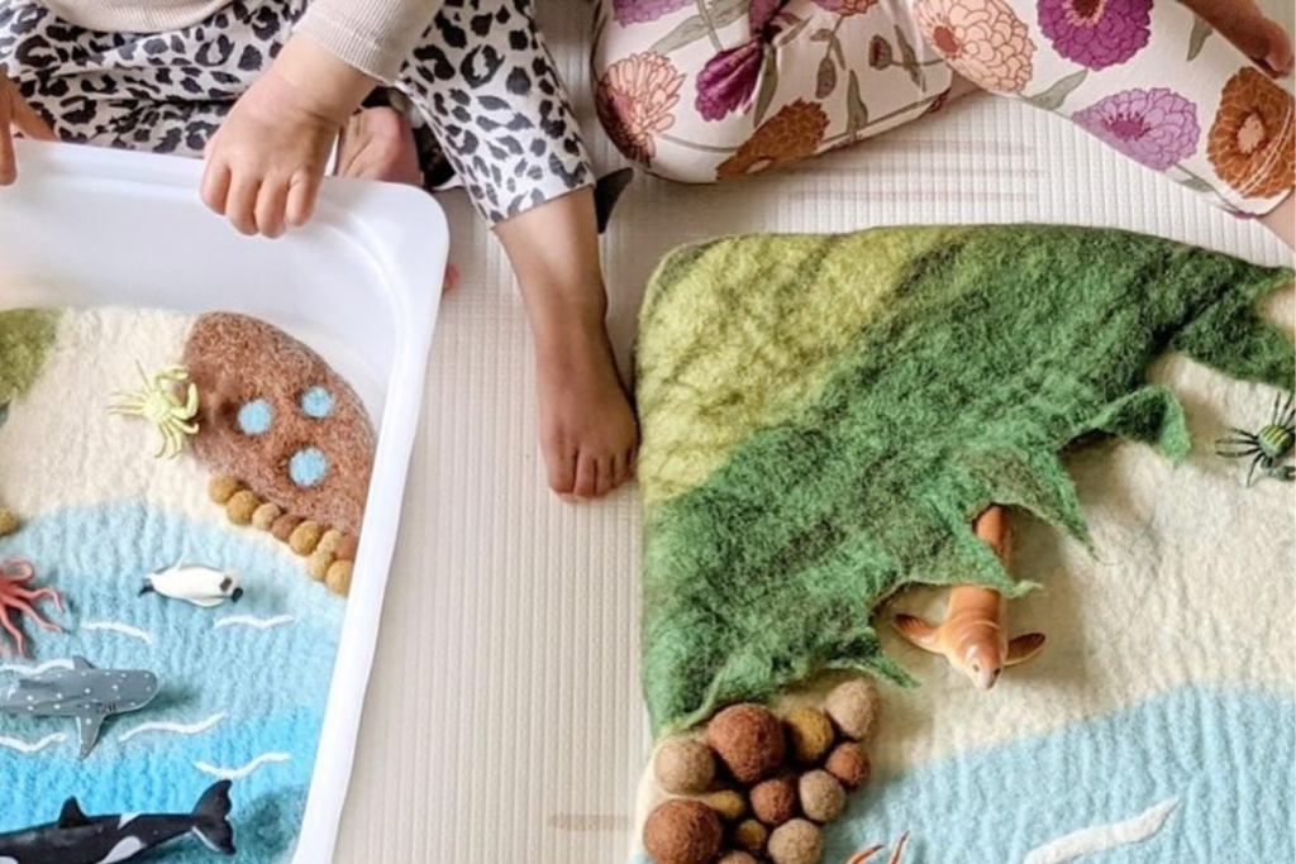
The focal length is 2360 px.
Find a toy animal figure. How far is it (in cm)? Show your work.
Position in the image: (975, 621)
Edge pixels: (967, 676), (994, 506)
Apparent size = √((994 - 967)² + (676 - 506)²) = 172 px
True size ≈ 10.3 cm
Depth = focal length · true size / apparent size = 2360 · 10.3 / 172 = 141.3 cm
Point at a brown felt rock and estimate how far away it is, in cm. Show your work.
Position in the image: (290, 429)
Edge pixels: (198, 320), (361, 518)
Apparent size = √((361 - 198)² + (518 - 320)²) = 256 px
True size ≈ 17.4 cm
Depth = focal length · true size / apparent size = 2360 · 17.4 / 256 = 160.4 cm
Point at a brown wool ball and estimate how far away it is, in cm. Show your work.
Position in the image: (747, 741)
Edge pixels: (719, 712), (776, 769)
Apparent size = √((776 - 719)² + (769 - 712)²) = 81 px
True size ≈ 4.8 cm
Depth = focal length · true size / apparent size = 2360 · 4.8 / 81 = 139.9 cm
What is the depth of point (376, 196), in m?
1.532
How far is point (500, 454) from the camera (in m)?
1.575
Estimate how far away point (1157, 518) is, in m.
1.488
